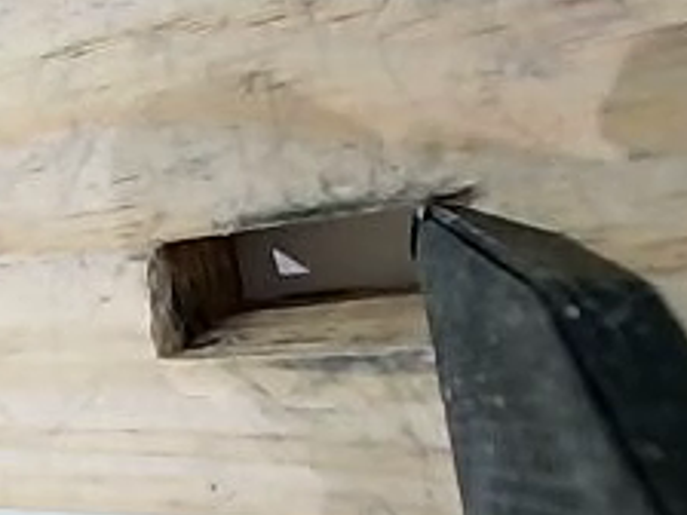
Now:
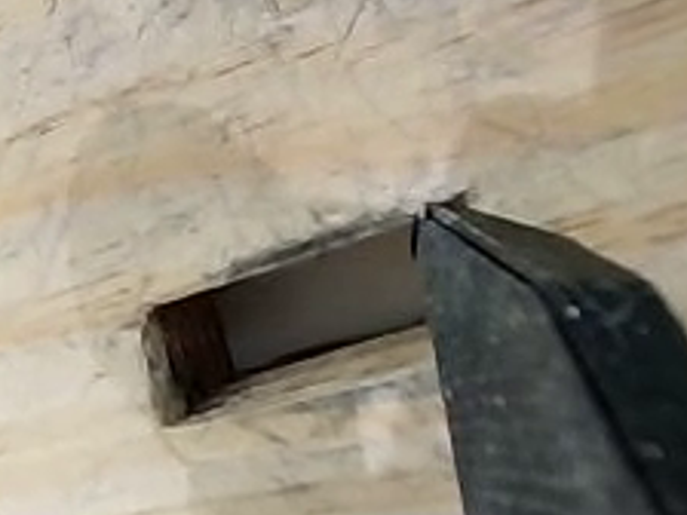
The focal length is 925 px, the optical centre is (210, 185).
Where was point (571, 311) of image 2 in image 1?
on the gripper
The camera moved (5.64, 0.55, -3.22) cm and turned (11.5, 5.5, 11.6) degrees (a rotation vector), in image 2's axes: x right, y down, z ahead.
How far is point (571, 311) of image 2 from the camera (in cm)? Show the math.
Same point in image 1: it moves with the camera, so can't triangulate
Estimated depth ≈ 6.9 cm
